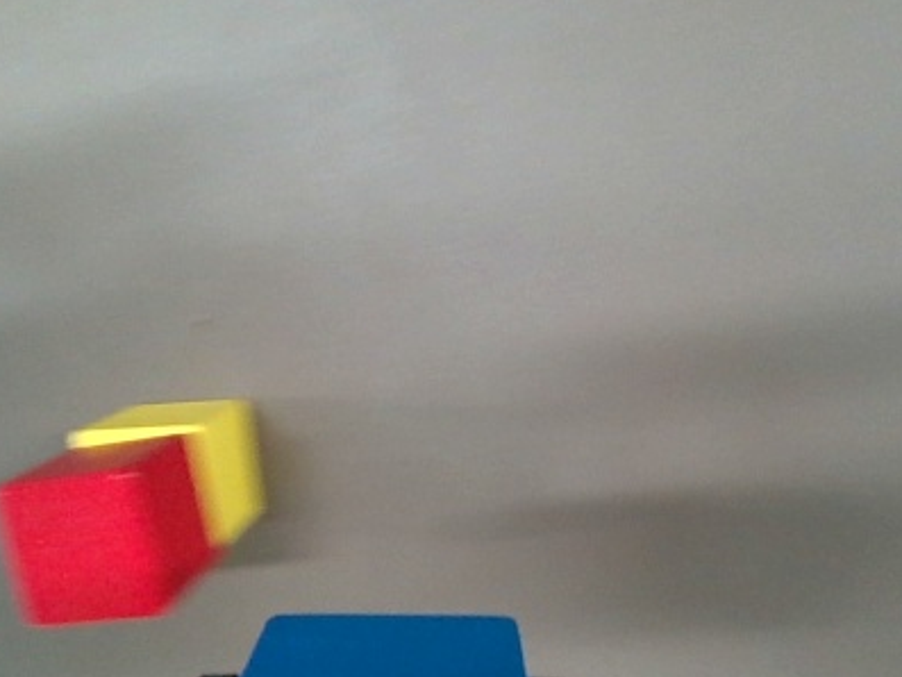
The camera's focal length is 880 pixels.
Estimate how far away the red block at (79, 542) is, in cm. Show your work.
Real size ≈ 6.2 cm
Endpoints: (10, 563), (199, 506)
Size in the image = √((199 − 10)² + (563 − 506)²) = 197 px
Depth = focal length × real size ÷ size in the image = 880 × 6.2 ÷ 197 = 27.7 cm
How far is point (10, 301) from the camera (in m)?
0.37
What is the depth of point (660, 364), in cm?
33.7
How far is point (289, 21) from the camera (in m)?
0.33
